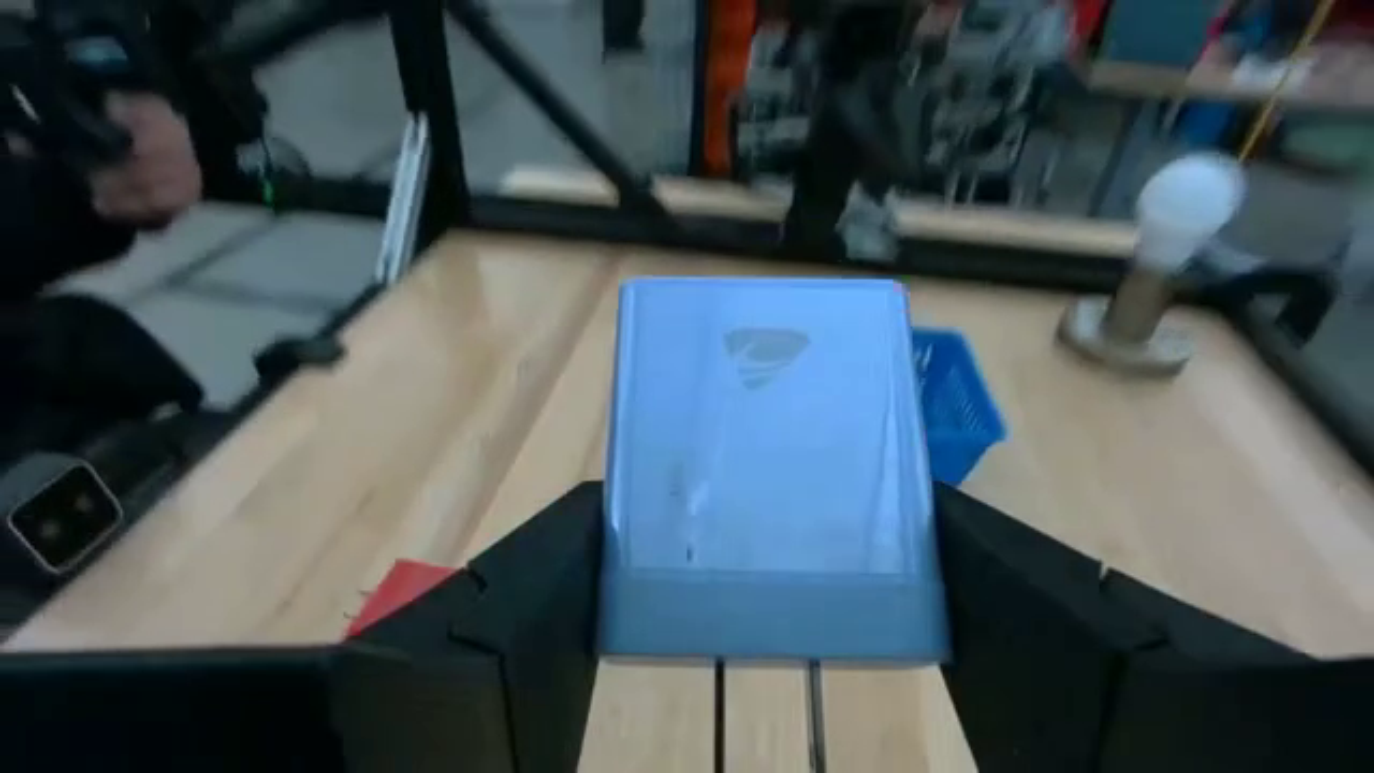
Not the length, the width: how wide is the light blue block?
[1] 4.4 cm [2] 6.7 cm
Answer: [1] 4.4 cm
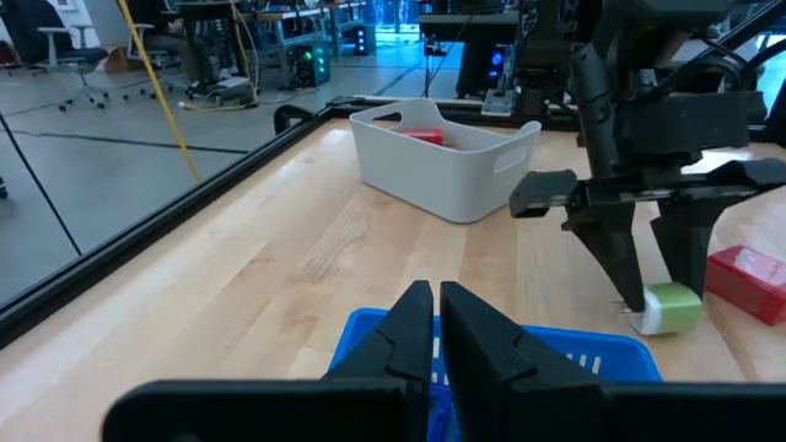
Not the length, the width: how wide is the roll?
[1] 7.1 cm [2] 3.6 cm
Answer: [2] 3.6 cm
